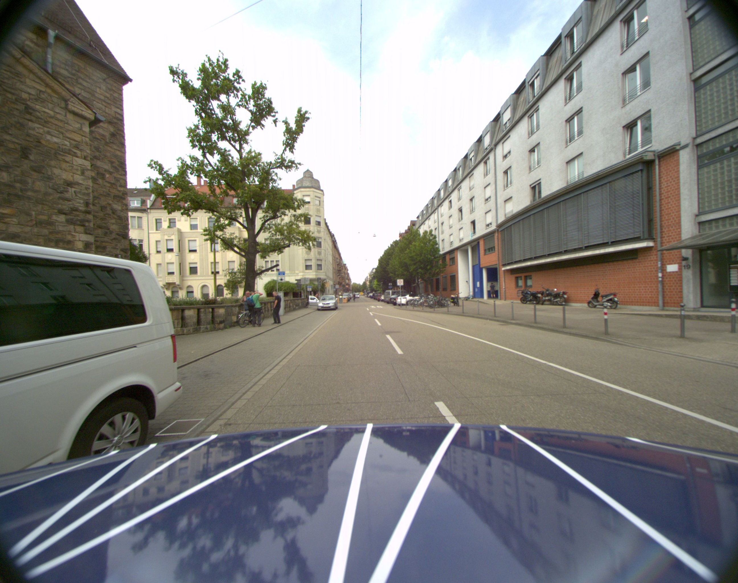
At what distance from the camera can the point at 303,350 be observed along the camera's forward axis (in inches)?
309

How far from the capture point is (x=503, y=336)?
358 inches

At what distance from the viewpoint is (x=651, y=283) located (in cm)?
1242

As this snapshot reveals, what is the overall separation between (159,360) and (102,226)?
1155 centimetres

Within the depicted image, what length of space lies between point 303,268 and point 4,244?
3556cm

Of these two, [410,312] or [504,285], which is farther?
[504,285]

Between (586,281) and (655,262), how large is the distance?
3789 mm

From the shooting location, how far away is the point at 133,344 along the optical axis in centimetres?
246

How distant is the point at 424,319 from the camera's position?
575 inches

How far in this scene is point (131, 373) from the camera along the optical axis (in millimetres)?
2393

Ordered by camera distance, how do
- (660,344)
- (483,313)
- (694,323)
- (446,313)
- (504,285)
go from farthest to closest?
(504,285)
(446,313)
(483,313)
(694,323)
(660,344)

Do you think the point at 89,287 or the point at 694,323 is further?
the point at 694,323

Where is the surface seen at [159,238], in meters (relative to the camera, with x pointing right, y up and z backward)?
(-33.50, 8.85, -41.08)

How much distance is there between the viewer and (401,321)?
13.9 metres

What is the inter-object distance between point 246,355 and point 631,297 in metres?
18.1

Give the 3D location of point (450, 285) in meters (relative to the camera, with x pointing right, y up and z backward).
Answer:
(12.22, 1.32, -39.45)

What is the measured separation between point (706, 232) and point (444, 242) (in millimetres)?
32185

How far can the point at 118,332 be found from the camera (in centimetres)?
238

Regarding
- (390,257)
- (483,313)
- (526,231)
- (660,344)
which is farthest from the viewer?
(390,257)

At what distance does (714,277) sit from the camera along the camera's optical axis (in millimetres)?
11033

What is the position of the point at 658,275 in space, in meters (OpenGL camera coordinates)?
(13.43, 0.86, -12.07)

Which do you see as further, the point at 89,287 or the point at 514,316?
the point at 514,316

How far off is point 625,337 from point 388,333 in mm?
7204
